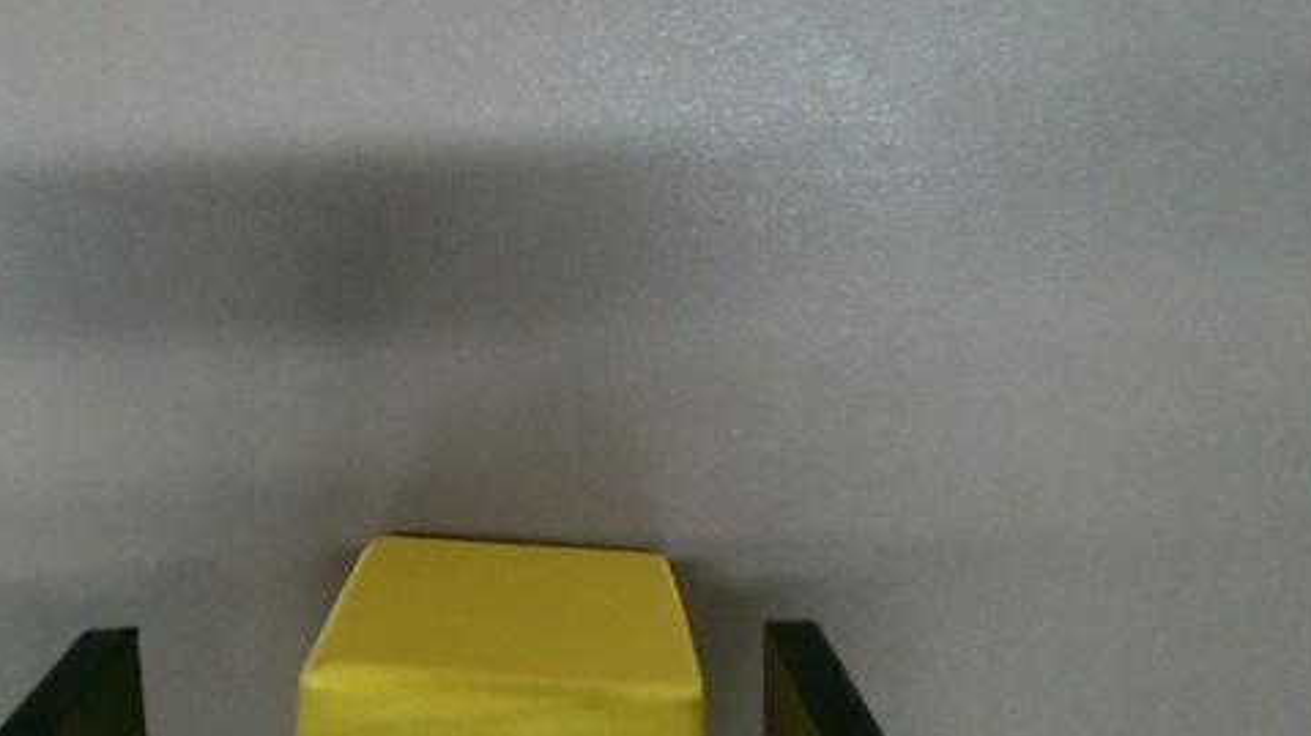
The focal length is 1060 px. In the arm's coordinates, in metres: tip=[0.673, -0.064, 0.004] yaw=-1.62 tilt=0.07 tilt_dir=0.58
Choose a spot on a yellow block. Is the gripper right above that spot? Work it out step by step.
Yellow block: at (502, 699)
Where the gripper would land: (453, 644)
Gap right in the picture ≈ 0.010 m
Gap up in the picture ≈ 0.008 m (measured parallel to the ground, though from here the point appears below the landing spot)
Picture right, in the arm's axes = (cos(yaw), sin(yaw)) = (cos(-1.62), sin(-1.62)) = (-0.049, -0.999)
Picture up, in the arm's axes = (-sin(yaw), cos(yaw)) = (0.999, -0.049)
Move = gap right × picture right + gap up × picture up = 0.010 × (-0.049, -0.999) + 0.008 × (0.999, -0.049) = (0.008, -0.010) m
Goal = tip + move = (0.673, -0.064) + (0.008, -0.010) = (0.681, -0.074) m
Distance to move = √(0.008² + (-0.010)²) = 0.013 m
Lined up (within 0.02 m)? 0.013 < 0.02, so yes
